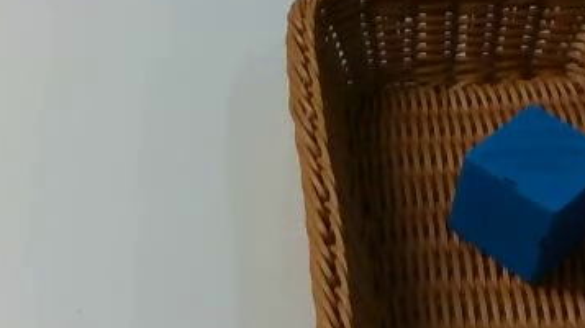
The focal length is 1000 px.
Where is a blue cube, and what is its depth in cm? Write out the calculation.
Pixel: (533, 191)
Endpoints: (492, 258), (569, 123)
Size in the image = sqrt((569 - 492)**2 + (258 - 123)**2) = 155 px
Real size ~ 7.2 cm
Depth = focal length * real size / size in the image = 1000 * 7.2 / 155 = 46.5 cm
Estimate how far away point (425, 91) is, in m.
0.57
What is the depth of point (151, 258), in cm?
51.8
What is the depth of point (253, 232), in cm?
52.5
